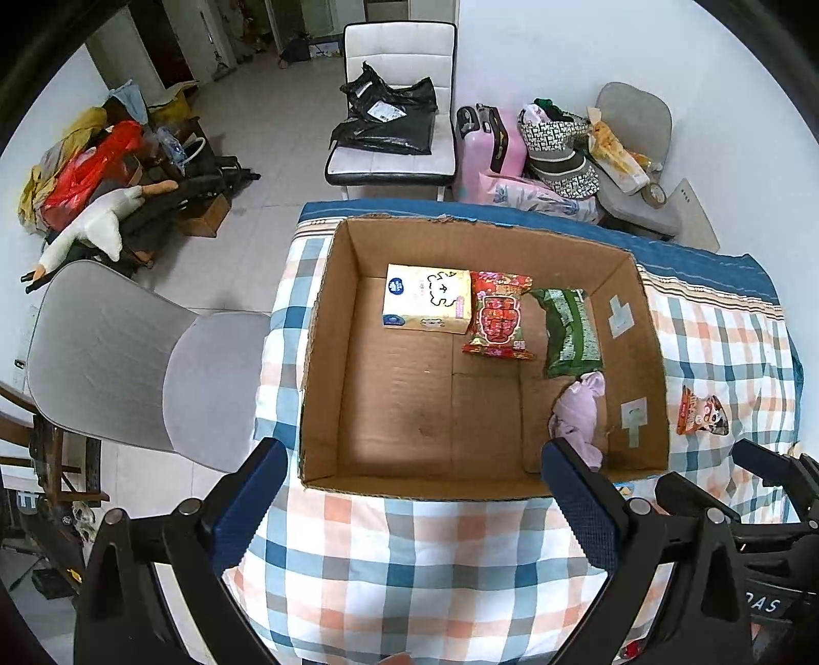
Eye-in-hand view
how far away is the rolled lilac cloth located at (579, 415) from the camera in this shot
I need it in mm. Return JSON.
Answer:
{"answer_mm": 290}
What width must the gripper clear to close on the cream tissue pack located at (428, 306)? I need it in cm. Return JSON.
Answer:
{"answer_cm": 9.2}
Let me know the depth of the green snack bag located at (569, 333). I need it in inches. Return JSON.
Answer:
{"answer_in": 12.4}
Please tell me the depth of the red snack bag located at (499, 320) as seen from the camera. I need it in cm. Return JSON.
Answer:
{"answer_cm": 34.7}
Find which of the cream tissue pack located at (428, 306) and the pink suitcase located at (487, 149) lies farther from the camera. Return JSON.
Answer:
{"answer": "pink suitcase"}
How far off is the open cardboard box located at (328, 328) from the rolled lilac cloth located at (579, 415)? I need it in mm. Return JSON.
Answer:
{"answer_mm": 267}
